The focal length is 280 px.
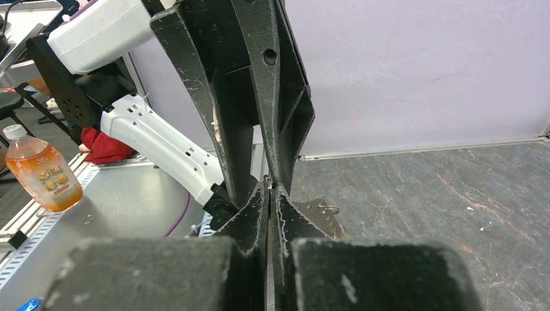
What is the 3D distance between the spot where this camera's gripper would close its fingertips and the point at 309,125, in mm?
72

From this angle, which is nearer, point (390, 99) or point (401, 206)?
point (401, 206)

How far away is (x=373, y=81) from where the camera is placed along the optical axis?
0.650m

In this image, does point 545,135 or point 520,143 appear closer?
point 520,143

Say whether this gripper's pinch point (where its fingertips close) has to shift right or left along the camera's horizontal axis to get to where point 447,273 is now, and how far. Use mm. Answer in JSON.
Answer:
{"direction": "right", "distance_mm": 21}

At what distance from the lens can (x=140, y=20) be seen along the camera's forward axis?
0.897 ft

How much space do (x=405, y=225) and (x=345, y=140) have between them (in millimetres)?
303

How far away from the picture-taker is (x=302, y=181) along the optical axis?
0.627 m

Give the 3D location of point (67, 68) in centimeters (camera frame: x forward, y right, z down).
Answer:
(35.3, -26.2, -11.2)

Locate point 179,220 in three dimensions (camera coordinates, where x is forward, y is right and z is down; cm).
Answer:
(57.3, -19.2, 13.1)

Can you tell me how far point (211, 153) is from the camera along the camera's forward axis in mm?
760

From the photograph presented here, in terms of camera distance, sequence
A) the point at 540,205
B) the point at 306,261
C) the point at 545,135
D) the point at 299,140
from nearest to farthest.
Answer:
the point at 306,261 → the point at 299,140 → the point at 540,205 → the point at 545,135

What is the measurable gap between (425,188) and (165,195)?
1.841 feet

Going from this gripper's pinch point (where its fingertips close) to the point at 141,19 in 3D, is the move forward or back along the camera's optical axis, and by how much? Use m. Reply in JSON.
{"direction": "forward", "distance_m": 0.122}

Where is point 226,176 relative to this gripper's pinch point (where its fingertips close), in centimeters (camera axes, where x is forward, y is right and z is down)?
(1.4, -2.6, -0.5)

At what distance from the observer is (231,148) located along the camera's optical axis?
0.168 m

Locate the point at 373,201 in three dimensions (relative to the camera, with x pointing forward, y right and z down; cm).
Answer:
(55.6, 19.8, 9.0)

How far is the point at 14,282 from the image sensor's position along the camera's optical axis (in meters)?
0.496

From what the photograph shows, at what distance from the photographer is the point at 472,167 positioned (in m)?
0.599

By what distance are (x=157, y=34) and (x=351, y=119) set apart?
0.612m

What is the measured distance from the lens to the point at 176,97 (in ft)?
2.276

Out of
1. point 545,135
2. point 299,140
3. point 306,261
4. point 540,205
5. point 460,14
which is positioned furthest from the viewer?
point 545,135

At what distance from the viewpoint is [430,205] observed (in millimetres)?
532

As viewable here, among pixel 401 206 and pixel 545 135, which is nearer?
pixel 401 206

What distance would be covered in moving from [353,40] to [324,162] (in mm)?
278

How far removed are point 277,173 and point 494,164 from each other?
2.131ft

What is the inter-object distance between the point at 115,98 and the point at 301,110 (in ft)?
1.048
